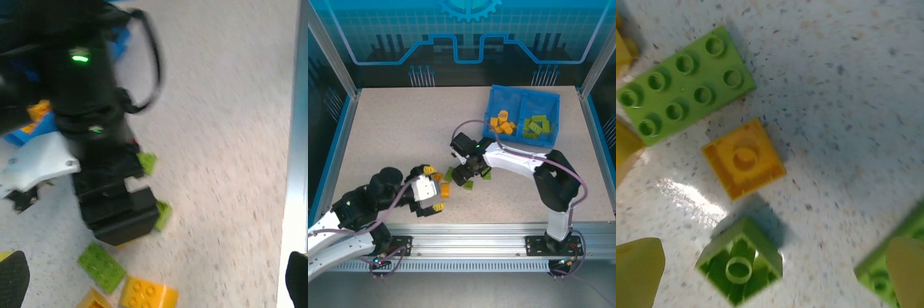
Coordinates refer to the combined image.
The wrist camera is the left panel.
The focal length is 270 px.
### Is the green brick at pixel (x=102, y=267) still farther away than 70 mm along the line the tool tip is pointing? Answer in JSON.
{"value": true}

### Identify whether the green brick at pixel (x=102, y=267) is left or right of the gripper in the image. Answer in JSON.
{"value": "left"}

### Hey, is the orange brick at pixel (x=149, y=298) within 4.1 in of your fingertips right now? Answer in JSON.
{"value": false}

